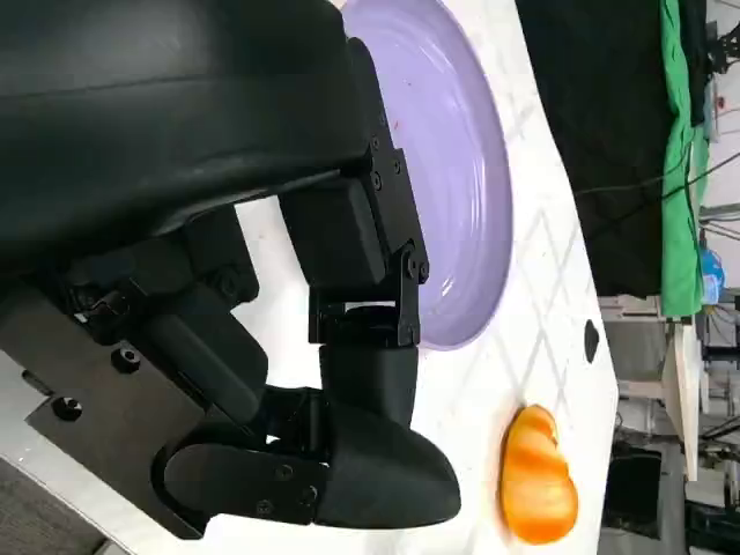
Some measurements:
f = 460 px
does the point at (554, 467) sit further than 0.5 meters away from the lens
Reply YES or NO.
NO.

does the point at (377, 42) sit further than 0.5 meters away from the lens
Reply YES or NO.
NO.

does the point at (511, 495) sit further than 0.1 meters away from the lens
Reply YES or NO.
YES.

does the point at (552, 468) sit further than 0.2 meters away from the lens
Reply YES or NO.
YES.

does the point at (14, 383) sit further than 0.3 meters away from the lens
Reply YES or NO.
NO.

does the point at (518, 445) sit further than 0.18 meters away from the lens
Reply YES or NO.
YES.

